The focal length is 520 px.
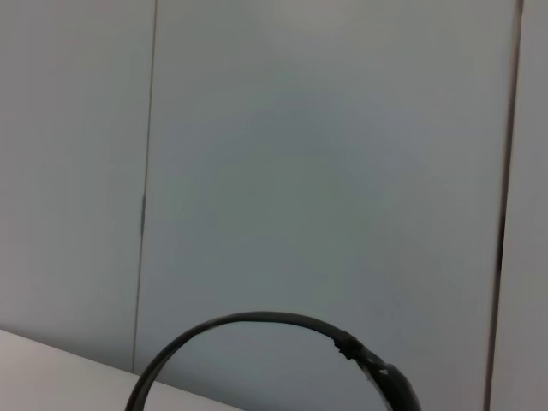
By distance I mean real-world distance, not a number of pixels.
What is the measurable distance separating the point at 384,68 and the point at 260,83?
129mm

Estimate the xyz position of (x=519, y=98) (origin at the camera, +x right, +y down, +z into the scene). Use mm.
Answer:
(184, -83, 403)

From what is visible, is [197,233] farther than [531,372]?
Yes

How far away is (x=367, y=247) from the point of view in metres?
0.469

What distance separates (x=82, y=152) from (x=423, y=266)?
17.18 inches

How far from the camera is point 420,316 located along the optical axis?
0.446 m

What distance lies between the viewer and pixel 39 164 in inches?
26.81

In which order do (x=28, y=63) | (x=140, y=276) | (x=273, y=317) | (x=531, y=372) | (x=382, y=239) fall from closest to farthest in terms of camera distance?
(x=531, y=372)
(x=382, y=239)
(x=273, y=317)
(x=140, y=276)
(x=28, y=63)

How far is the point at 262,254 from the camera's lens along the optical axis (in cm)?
52.7

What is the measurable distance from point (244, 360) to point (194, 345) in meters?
0.065

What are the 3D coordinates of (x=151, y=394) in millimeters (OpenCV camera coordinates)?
(-132, 192, 535)

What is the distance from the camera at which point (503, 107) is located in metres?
0.410

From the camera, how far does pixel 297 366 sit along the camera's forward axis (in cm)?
50.8

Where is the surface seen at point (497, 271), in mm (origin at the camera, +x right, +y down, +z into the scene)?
(173, 52, 414)

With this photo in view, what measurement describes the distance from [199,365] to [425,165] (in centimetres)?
32.0

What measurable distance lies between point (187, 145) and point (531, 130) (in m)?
0.342

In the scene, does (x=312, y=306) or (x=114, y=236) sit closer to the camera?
(x=312, y=306)

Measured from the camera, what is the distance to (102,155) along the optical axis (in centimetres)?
63.3

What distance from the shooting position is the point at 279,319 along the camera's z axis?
1.700 ft

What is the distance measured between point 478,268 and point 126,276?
0.396 m

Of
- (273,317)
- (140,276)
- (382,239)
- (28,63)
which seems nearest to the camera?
(382,239)

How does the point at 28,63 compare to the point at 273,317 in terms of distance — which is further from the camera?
the point at 28,63

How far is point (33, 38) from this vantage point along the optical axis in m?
0.680
